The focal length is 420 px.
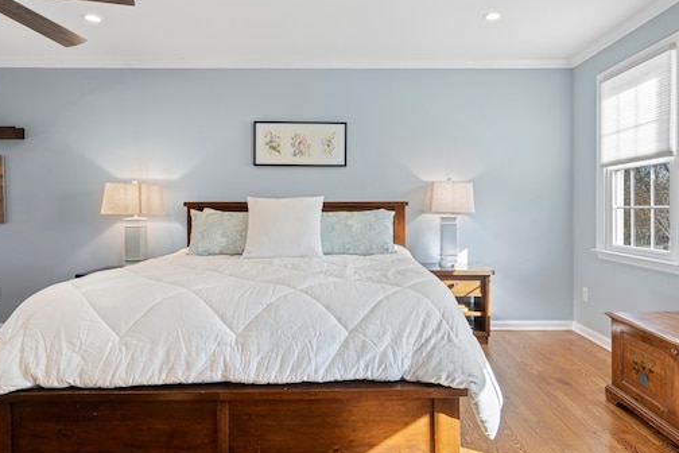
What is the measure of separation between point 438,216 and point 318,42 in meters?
1.81

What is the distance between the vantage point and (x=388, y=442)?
1.71 meters

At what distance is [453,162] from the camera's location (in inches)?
149

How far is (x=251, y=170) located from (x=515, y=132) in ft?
7.94

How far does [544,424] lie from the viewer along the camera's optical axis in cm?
219

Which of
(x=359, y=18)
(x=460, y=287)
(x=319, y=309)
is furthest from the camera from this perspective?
(x=460, y=287)

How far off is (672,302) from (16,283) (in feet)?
16.9

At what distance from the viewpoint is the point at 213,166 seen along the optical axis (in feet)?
12.7

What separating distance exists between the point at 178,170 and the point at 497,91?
297 centimetres

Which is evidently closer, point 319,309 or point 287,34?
point 319,309

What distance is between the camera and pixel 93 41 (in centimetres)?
338

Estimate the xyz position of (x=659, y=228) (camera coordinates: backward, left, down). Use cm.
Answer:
(-280, -218, 1)

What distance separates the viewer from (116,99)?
12.6 feet

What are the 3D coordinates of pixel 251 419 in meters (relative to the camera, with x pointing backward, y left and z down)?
(-1.73, 0.34, 0.76)

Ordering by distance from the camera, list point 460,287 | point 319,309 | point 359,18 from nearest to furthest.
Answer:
point 319,309 → point 359,18 → point 460,287

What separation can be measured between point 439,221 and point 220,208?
6.42 feet

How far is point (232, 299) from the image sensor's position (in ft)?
6.02

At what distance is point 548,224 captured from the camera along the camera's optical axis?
378 centimetres

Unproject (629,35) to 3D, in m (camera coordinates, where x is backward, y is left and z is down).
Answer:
(-2.92, -2.10, -1.37)

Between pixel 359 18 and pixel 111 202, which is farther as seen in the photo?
pixel 111 202

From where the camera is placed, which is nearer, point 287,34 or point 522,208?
point 287,34

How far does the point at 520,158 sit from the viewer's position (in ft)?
12.3

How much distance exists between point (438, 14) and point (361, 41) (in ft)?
2.34
